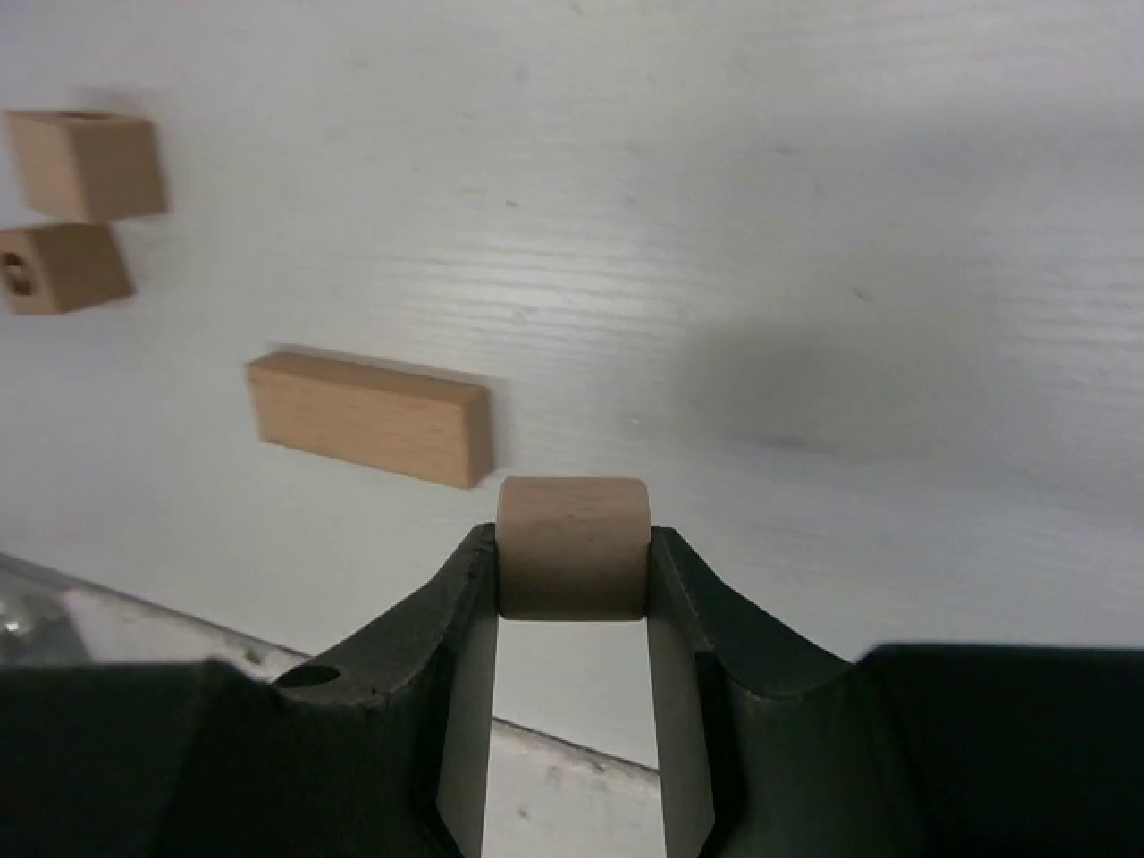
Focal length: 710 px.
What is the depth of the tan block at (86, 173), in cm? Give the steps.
True size ≈ 3.2 cm
Edge pixels: (86, 113), (86, 222)
Apparent size = 222 - 113 = 109 px
Distance = focal length * true size / apparent size = 710 * 3.2 / 109 = 20.8 cm
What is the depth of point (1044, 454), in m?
0.15
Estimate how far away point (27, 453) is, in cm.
35.5
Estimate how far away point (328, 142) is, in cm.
20.1
